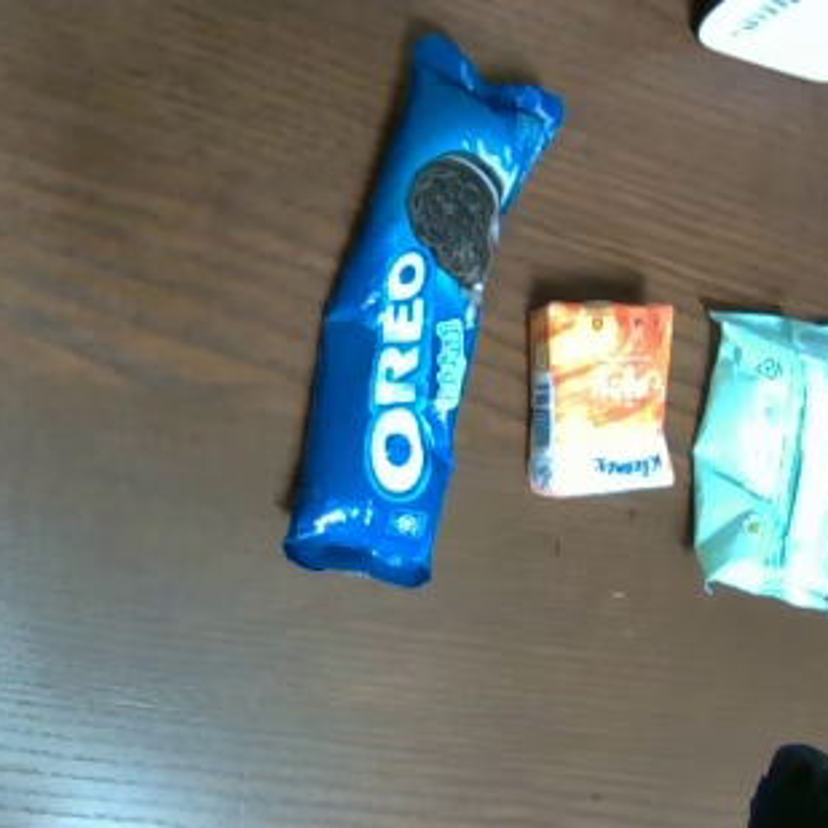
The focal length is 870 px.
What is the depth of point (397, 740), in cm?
35.3
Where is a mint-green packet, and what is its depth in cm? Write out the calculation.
Position in the image: (773, 451)
Edge pixels: (760, 593), (789, 321)
Span in the image = √((789 − 760)² + (593 − 321)²) = 274 px
Actual span ≈ 11.6 cm
Depth = focal length × actual span / span in the image = 870 × 11.6 / 274 = 36.8 cm
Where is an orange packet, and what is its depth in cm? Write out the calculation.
Position in the image: (601, 344)
Edge pixels: (601, 304), (601, 491)
Span in the image = 491 − 304 = 187 px
Actual span ≈ 7.2 cm
Depth = focal length × actual span / span in the image = 870 × 7.2 / 187 = 33.5 cm
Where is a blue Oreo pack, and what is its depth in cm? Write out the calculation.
Position in the image: (475, 132)
Edge pixels: (341, 569), (483, 80)
Span in the image = √((483 − 341)² + (569 − 80)²) = 509 px
Actual span ≈ 18.6 cm
Depth = focal length × actual span / span in the image = 870 × 18.6 / 509 = 31.8 cm
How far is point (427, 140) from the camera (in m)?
0.31
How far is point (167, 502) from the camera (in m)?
0.32
